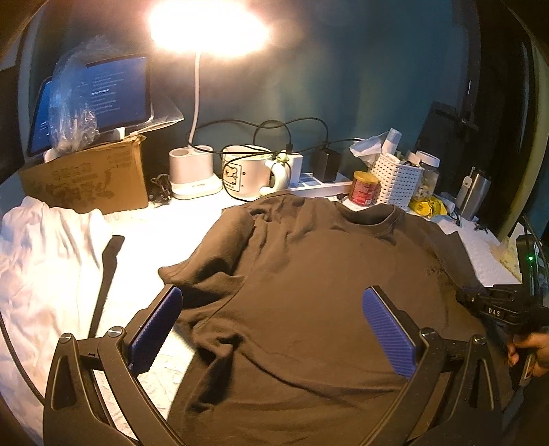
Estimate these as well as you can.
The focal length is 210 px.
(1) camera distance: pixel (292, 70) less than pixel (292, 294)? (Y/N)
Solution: N
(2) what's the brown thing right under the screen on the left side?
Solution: it's a cardboard box.
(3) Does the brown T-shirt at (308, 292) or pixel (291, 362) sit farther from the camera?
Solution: From the camera's viewpoint, the farther of the brown T-shirt at (308, 292) and pixel (291, 362) is the brown T-shirt at (308, 292).
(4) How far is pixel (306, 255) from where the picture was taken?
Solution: From the viewpoint of this photo, pixel (306, 255) is 28.0 cm away.
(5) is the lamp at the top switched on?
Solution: yes, it's on
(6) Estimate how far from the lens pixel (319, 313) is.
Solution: The distance from the camera to pixel (319, 313) is 20.9 cm.
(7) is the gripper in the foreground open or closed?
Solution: it's open
